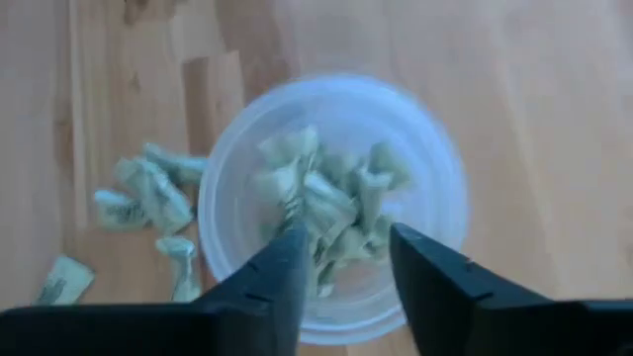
tool tip to the round plastic cup (cm): 6.4
